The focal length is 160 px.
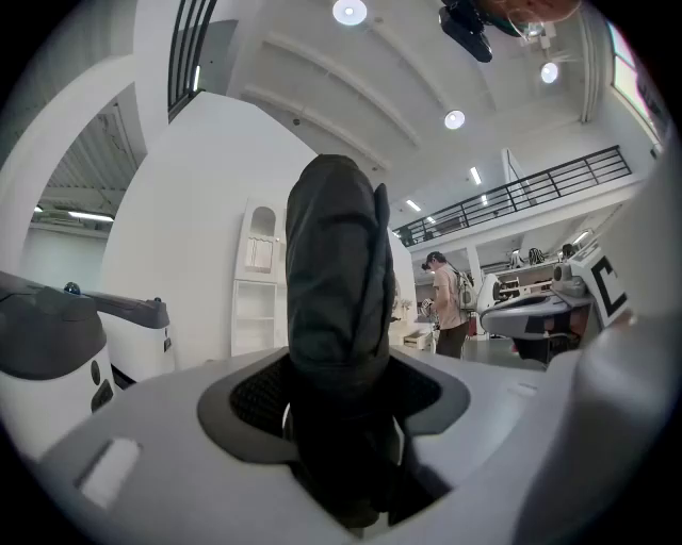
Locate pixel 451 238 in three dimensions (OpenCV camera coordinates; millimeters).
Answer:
(3310, -911, 4062)

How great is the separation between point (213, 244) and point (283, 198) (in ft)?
2.745

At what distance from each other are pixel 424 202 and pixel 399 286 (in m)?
4.635

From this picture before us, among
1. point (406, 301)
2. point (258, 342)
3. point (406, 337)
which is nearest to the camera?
point (258, 342)

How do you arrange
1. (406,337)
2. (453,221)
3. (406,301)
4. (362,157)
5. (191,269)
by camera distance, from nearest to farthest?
(191,269)
(406,337)
(406,301)
(453,221)
(362,157)

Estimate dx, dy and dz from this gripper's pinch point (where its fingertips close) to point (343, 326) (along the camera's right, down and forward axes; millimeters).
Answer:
(-5, -27, -37)

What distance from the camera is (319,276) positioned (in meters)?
0.079

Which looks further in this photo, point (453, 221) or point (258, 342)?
point (453, 221)

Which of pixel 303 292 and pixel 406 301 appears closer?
pixel 303 292

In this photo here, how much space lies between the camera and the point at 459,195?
453.2 centimetres

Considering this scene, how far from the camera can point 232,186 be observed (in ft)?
4.040

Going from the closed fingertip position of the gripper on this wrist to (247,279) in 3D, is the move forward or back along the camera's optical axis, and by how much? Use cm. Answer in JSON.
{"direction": "forward", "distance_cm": 87.8}

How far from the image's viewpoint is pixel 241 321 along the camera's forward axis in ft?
3.647

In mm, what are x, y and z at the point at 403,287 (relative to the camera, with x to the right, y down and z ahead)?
(1114, 300, 2590)

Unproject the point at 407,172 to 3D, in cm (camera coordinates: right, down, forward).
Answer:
(256.9, -356.6, 508.3)

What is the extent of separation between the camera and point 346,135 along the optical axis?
14.122ft

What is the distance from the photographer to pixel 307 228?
0.083 m

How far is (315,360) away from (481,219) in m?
5.525

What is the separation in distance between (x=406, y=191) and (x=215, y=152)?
6.170 meters

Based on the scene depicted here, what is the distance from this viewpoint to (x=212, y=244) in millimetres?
1067

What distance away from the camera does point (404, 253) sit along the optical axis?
2.939m

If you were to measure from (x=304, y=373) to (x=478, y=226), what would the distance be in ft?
17.038

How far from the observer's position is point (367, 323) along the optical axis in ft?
0.253

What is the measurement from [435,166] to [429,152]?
0.563m

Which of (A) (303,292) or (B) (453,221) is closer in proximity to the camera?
(A) (303,292)

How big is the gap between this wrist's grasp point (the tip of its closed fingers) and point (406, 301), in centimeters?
250.6

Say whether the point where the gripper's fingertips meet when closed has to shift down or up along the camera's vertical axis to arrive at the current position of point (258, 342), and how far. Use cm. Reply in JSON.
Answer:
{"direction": "down", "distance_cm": 52.6}
